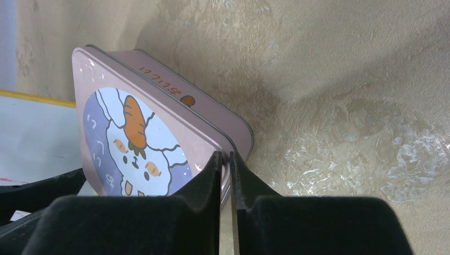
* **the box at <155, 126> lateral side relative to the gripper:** left
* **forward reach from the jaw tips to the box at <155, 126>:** 0.032m
